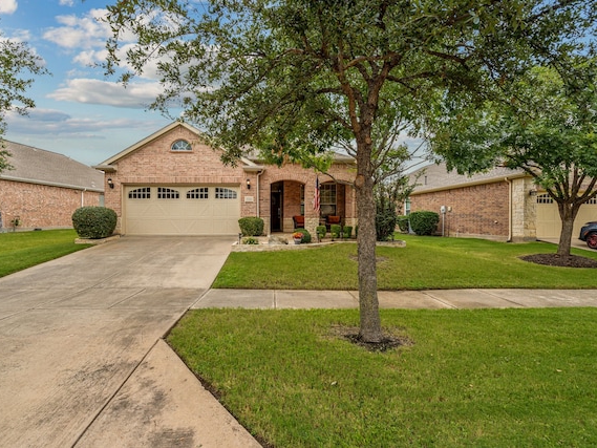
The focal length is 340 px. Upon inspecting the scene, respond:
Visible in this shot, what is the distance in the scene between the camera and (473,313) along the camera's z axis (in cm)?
606

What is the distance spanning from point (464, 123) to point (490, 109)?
126 cm

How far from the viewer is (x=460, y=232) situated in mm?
20358

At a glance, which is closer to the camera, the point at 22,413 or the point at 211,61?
the point at 22,413

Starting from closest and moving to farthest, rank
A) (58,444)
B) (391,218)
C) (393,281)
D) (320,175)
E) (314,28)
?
(58,444), (314,28), (393,281), (391,218), (320,175)

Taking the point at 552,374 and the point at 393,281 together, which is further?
the point at 393,281

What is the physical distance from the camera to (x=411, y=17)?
3.17 metres

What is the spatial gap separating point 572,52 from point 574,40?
16 cm

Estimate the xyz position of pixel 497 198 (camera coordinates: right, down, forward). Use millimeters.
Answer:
(10052, -1270, 17546)

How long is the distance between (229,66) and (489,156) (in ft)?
28.2

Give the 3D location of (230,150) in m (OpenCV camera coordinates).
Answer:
(-1.15, -1.24, 5.71)

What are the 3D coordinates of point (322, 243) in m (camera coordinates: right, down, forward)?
(0.88, 0.74, 12.63)

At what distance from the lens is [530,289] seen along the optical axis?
824 cm

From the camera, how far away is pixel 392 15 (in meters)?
3.35

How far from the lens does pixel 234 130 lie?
548 centimetres

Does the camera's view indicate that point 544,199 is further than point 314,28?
Yes

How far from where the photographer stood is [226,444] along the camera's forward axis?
8.28ft

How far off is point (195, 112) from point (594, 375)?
6.09 meters

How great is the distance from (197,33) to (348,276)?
636 cm

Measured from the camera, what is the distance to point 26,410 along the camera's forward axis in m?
2.88

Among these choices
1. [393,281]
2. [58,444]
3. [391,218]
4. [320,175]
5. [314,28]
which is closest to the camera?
[58,444]

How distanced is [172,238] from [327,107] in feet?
36.2

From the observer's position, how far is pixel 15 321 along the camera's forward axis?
5.23 metres
